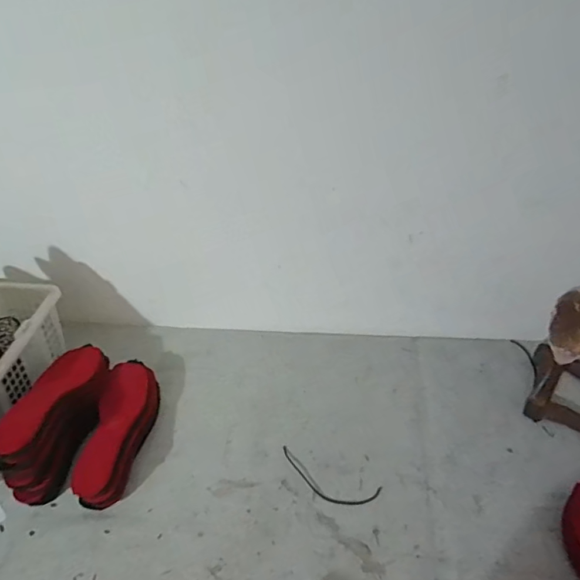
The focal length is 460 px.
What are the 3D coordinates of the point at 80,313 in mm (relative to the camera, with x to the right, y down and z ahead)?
(-432, 49, 950)

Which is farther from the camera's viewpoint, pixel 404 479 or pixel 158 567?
pixel 404 479

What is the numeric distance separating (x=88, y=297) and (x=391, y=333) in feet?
2.054

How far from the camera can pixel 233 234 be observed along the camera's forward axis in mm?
900

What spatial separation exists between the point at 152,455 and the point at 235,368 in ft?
0.705

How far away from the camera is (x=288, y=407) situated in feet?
2.669

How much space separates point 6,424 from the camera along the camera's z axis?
63.9cm

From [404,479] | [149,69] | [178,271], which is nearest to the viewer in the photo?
[404,479]

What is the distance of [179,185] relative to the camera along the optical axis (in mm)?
882

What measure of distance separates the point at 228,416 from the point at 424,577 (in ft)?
1.250

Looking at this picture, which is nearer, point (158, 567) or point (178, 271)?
point (158, 567)

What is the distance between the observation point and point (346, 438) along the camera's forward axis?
769mm

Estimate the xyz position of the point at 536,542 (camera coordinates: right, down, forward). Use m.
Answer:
(0.334, 0.342, 0.625)

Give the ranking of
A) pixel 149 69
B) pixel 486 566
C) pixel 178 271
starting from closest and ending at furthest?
1. pixel 486 566
2. pixel 149 69
3. pixel 178 271

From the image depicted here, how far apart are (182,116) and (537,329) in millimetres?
800

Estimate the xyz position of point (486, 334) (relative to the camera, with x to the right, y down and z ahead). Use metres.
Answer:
(0.407, 0.092, 0.957)

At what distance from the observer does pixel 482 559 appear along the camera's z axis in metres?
0.615

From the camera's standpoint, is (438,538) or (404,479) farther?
(404,479)

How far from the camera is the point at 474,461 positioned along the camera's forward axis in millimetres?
729

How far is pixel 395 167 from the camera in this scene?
0.803m

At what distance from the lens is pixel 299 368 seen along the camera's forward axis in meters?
0.879

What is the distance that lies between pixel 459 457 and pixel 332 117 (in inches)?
23.85

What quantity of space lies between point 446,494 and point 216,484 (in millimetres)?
349
